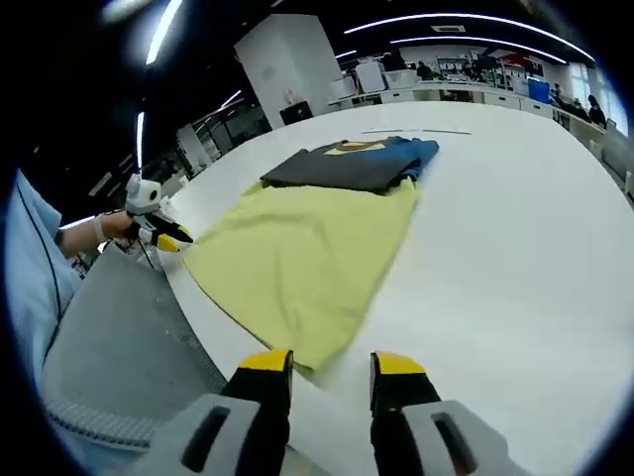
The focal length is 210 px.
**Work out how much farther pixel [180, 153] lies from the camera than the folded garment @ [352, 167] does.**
3717 millimeters

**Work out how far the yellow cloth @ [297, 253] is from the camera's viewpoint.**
212 millimeters

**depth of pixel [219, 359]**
159 millimeters

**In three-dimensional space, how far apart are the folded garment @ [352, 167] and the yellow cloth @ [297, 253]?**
179 millimeters

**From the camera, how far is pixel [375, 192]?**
253 millimeters

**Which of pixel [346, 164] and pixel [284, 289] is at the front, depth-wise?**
pixel [284, 289]

